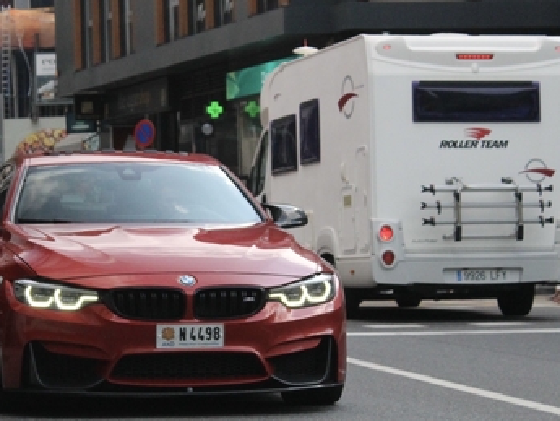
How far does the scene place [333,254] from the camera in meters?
21.3

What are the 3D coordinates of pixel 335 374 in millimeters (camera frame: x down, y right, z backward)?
(924, 311, -10860)

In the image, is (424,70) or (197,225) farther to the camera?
(424,70)

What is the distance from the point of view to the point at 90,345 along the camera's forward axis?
10.3 m

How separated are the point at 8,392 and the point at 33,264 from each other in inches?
29.8

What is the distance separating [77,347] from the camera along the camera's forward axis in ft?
33.8

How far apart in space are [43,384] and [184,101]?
35.3m

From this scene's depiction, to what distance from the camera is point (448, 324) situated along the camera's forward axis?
2021cm

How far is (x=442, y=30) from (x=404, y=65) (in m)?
16.2

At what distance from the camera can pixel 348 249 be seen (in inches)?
821

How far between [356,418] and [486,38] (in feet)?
34.0

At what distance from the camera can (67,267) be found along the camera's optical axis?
1039cm

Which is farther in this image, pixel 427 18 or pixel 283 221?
pixel 427 18

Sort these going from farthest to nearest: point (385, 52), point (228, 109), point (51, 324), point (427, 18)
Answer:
point (228, 109) → point (427, 18) → point (385, 52) → point (51, 324)

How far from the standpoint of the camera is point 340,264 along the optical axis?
2107 cm

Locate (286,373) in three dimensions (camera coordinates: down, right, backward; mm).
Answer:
(899, 36, -10659)

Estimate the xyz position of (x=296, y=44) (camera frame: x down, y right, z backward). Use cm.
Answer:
(-326, 32, -3789)

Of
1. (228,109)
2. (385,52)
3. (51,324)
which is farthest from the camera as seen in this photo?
(228,109)

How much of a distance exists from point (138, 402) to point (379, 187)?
886 centimetres

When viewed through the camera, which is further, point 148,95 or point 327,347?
point 148,95

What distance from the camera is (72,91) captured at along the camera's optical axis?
5203cm

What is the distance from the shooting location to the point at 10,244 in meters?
11.1

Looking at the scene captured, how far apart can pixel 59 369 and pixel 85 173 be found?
190 centimetres
